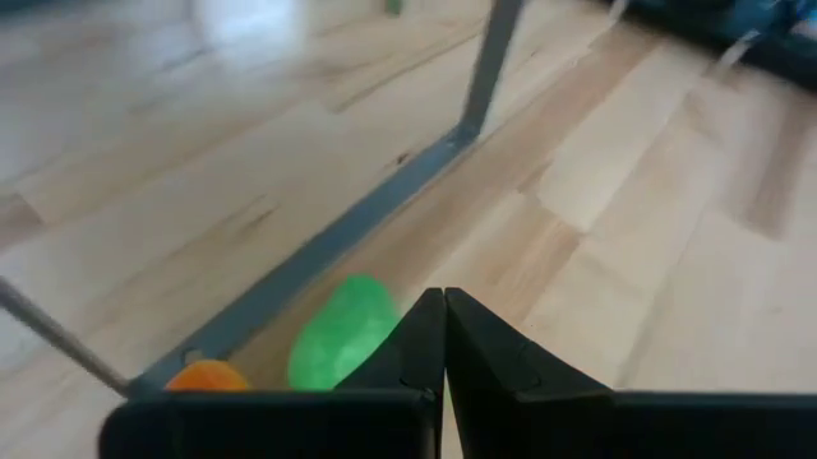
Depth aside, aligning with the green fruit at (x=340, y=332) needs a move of 3.7 centimetres left and 3.2 centimetres down.
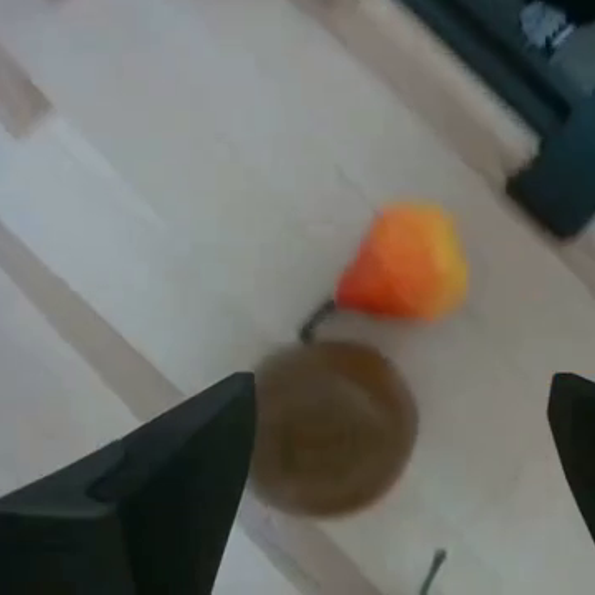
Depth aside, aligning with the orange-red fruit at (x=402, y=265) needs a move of 0.1 centimetres left and 2.0 centimetres up.
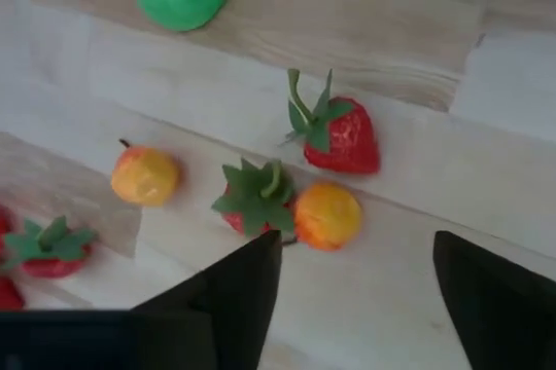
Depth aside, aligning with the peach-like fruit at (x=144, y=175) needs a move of 10.1 centimetres left and 0.3 centimetres up.
